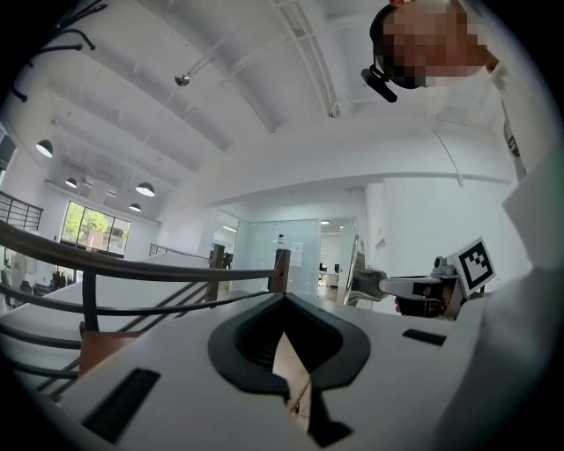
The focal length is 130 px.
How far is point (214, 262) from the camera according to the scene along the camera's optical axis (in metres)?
2.262

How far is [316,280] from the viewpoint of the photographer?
321.3cm

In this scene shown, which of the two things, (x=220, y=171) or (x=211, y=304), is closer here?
(x=211, y=304)

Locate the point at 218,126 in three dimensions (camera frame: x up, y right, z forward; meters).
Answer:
(2.234, -1.435, 2.387)

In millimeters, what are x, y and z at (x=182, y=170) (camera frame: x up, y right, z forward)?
(1800, -3209, 3516)

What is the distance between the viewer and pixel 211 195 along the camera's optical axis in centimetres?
279.3

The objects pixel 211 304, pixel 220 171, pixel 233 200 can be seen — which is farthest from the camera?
pixel 220 171

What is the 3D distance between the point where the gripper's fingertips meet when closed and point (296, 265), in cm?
360.4

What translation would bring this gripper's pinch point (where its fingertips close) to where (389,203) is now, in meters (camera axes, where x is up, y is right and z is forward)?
(0.303, 1.202, 1.136)

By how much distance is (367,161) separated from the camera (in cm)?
137.2

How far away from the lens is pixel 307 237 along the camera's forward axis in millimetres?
3590

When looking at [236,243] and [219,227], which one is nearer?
[236,243]

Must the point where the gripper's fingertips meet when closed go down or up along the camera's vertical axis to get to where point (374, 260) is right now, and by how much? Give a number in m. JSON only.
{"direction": "down", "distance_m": 0.542}

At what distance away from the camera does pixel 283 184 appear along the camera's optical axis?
1.875 meters

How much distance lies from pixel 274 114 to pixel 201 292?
3575 mm

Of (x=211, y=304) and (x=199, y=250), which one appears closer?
(x=211, y=304)

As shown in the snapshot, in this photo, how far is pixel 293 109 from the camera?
1.944 meters

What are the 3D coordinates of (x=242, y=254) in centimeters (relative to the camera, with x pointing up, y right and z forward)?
(-95.3, -133.9, 434.1)

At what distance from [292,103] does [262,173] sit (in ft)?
4.610

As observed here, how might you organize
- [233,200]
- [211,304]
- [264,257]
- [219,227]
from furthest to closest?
1. [219,227]
2. [264,257]
3. [233,200]
4. [211,304]

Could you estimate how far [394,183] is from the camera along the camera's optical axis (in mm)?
1247

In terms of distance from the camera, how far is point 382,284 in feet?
0.611

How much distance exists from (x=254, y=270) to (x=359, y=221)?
2.919 meters

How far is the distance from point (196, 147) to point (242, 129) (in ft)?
4.825

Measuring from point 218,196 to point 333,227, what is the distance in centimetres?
357.0

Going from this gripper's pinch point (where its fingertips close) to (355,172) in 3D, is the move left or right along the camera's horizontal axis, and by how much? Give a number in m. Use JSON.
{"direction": "right", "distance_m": 0.871}

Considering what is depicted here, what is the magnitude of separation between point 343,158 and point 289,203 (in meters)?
2.555
